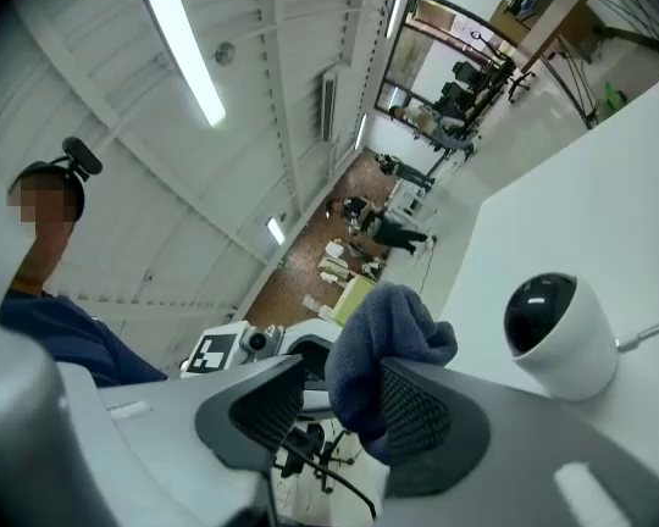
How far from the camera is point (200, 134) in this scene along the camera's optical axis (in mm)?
1480

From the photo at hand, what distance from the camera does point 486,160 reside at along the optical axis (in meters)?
1.888

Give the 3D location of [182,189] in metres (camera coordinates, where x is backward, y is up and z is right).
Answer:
(-1.503, 0.729, -1.454)

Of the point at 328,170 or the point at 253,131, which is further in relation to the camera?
the point at 328,170

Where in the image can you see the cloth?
(382, 347)

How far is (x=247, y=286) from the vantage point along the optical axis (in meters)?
4.660

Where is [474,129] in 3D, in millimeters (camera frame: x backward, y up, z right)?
(-2666, 2793, 2906)

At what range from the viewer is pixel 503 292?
202mm

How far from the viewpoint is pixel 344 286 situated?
14.387 feet

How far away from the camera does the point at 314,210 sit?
507.3 centimetres

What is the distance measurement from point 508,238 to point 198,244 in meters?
3.085

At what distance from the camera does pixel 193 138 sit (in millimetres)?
1432

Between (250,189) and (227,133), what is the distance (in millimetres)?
1092

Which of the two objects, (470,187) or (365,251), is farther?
(365,251)

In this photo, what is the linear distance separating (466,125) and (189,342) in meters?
7.435

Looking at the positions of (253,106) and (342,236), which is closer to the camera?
(253,106)

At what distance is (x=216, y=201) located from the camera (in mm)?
2289

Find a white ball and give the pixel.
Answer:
(555,332)

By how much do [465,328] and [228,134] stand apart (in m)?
2.662
